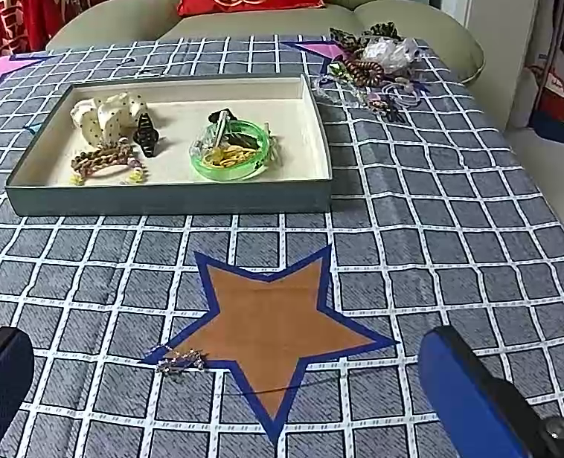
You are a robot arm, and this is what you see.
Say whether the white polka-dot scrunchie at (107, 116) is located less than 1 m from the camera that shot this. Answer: yep
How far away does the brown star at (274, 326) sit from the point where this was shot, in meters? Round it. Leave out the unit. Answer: 0.31
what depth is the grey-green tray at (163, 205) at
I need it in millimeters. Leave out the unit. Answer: 377
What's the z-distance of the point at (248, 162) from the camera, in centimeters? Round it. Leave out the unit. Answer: 41
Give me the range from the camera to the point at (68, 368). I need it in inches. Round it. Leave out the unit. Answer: 11
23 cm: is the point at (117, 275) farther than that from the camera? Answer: yep
